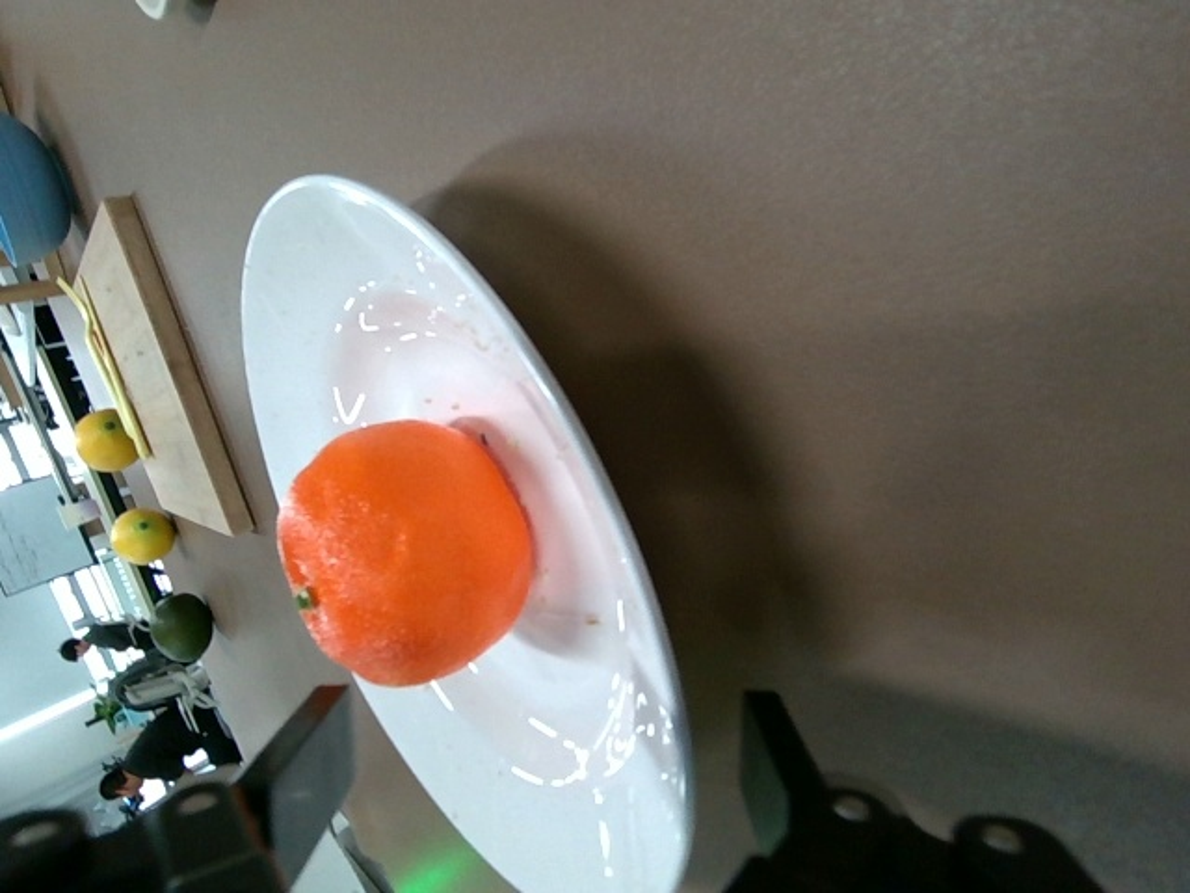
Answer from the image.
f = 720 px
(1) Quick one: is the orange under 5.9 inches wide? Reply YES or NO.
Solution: YES
